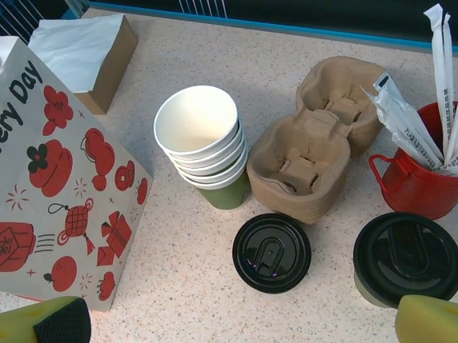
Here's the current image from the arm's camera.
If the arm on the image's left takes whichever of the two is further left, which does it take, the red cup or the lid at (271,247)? The lid
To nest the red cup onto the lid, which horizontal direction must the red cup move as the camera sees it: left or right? Left
